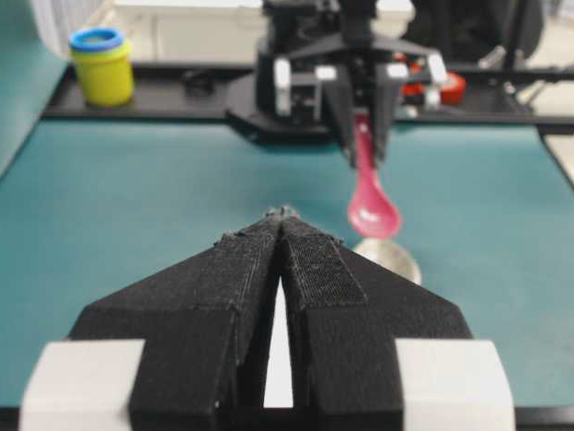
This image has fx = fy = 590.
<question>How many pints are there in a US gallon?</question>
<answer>There are 8 pints in a US gallon.</answer>
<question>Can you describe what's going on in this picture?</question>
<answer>A robot gripper with dark fingers and white side pieces is in the foreground, over a teal table. Across the table, another dark gripper holds a pink spoon-like utensil above a pale round object. A yellow container with a blue top stands near the back left.</answer>
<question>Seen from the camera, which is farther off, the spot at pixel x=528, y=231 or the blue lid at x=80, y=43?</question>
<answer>blue lid at x=80, y=43</answer>
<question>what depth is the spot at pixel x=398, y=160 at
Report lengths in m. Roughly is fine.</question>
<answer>0.65</answer>
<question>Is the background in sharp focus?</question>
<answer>No, the background looks soft and blurry.</answer>
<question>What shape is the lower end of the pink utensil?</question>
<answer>A rounded, spoon-like bowl</answer>
